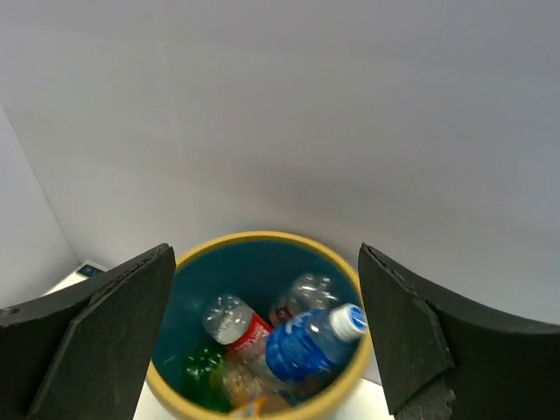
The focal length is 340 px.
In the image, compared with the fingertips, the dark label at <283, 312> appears lower.
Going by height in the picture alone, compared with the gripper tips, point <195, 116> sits higher.
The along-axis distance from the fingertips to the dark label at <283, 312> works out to 9.6 centimeters.
